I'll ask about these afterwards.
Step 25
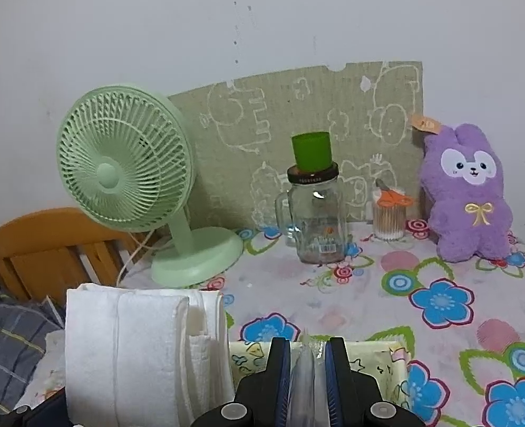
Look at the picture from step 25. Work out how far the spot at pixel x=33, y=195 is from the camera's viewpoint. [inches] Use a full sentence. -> The spot at pixel x=33, y=195 sits 29.6 inches from the camera.
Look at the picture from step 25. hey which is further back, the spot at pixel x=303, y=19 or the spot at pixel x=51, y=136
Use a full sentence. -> Out of the spot at pixel x=303, y=19 and the spot at pixel x=51, y=136, the one further from the camera is the spot at pixel x=51, y=136.
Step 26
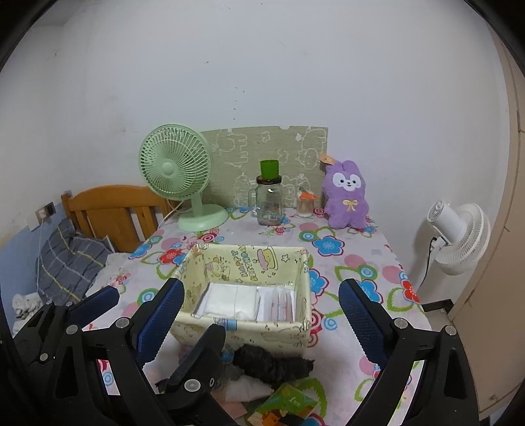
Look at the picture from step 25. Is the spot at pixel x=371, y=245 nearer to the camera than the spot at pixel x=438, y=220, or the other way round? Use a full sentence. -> Comparing the spot at pixel x=438, y=220 and the spot at pixel x=371, y=245, the smaller distance from the camera belongs to the spot at pixel x=438, y=220.
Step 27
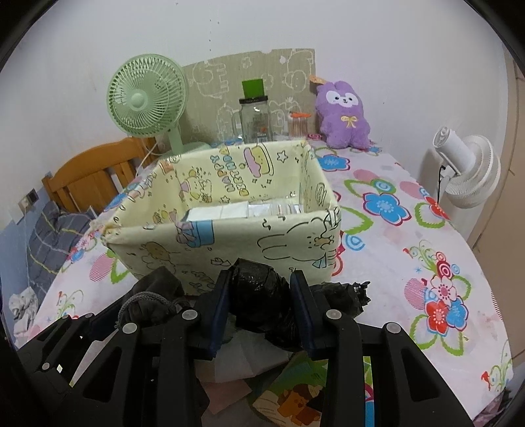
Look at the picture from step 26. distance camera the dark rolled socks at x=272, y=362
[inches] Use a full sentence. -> From where the picture was taken, the dark rolled socks at x=272, y=362 is about 8.2 inches away.
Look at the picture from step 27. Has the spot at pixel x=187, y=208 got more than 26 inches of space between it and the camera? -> Nope.
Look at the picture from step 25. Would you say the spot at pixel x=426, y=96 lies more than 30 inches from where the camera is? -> Nope.
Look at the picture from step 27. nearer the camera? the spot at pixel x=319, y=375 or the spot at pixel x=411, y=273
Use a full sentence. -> Between the spot at pixel x=319, y=375 and the spot at pixel x=411, y=273, the one more in the foreground is the spot at pixel x=319, y=375.
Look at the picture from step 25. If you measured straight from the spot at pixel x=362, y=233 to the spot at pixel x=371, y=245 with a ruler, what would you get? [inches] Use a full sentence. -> Measured in 3D, the distance from the spot at pixel x=362, y=233 to the spot at pixel x=371, y=245 is 1.7 inches.
